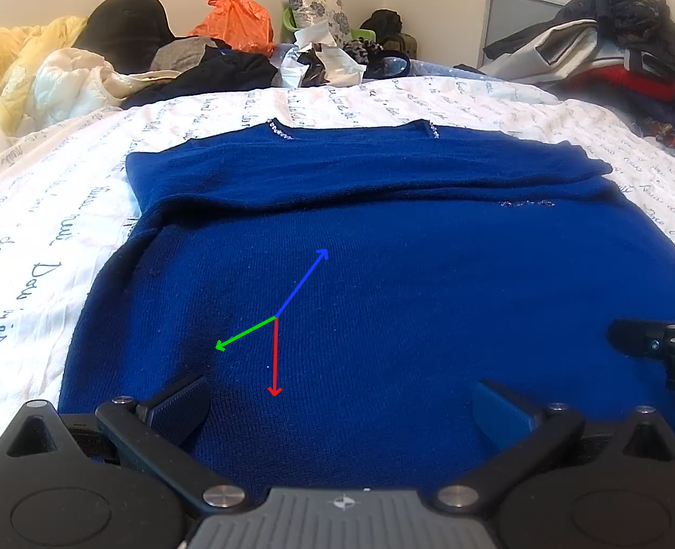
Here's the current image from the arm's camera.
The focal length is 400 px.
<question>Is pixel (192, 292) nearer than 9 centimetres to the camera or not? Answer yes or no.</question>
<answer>No</answer>
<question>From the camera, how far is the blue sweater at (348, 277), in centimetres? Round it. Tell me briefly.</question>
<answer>20 centimetres from the camera.</answer>
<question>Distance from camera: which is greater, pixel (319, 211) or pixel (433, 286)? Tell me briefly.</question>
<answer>Pixel (319, 211) is further away.</answer>
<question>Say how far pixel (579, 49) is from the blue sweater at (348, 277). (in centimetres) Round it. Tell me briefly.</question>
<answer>174 centimetres</answer>
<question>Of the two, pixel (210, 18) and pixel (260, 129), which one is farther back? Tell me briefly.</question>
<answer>Pixel (210, 18) is further.</answer>
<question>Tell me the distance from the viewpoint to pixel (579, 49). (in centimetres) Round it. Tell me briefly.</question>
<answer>It's about 125 centimetres away.</answer>
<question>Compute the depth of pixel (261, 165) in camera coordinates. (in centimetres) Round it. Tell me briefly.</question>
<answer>30 centimetres.</answer>
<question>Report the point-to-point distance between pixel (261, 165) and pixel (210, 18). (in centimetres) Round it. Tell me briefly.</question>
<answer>That's roughly 135 centimetres.</answer>
